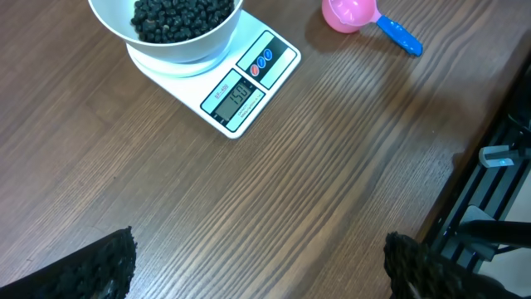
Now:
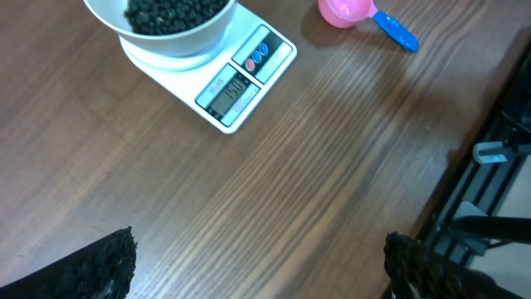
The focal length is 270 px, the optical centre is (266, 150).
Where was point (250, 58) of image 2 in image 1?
[254, 64]
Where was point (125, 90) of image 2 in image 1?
[132, 95]
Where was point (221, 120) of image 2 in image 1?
[226, 125]
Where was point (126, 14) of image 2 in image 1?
[133, 22]
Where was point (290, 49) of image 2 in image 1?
[295, 54]
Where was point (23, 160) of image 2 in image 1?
[32, 165]
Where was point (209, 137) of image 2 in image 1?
[214, 142]
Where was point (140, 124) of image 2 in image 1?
[146, 129]
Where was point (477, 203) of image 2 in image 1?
[484, 207]
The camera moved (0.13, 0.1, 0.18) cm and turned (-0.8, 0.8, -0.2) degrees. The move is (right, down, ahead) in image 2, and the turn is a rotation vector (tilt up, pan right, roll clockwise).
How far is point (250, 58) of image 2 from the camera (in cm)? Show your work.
In image 1: (254, 64)
Lens distortion: small
Without the rotation = (254, 64) rotated by (0.8, -0.8, 0.2) degrees = (250, 60)
Disparity in y = 60 − 58 = 2 px, too small to triangulate
Estimated depth ≈ 34.5 cm
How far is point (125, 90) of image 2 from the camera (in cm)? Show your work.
In image 1: (132, 95)
Lens distortion: small
Without the rotation = (132, 95) rotated by (0.8, -0.8, 0.2) degrees = (127, 90)
Disparity in x = 127 − 125 = 2 px, too small to triangulate
Estimated depth ≈ 34.8 cm
